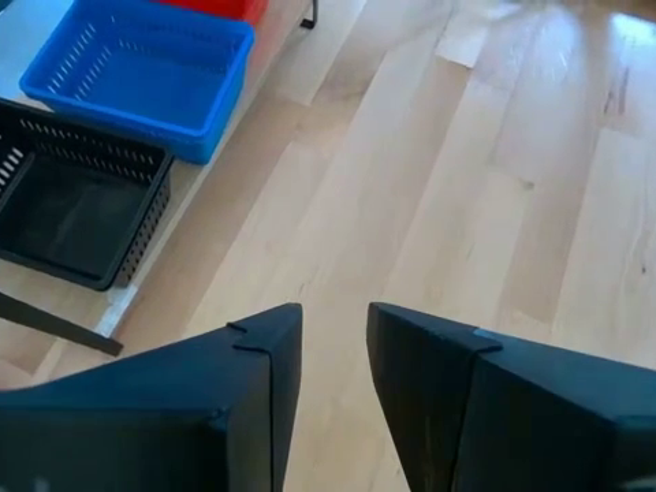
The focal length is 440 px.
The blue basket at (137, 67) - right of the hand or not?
no
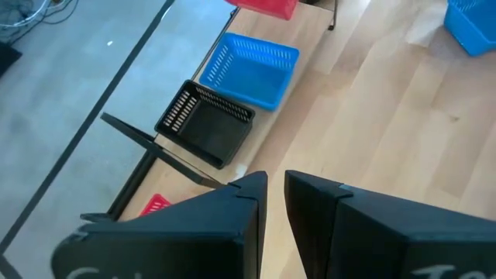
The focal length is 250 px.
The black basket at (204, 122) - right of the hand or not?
no
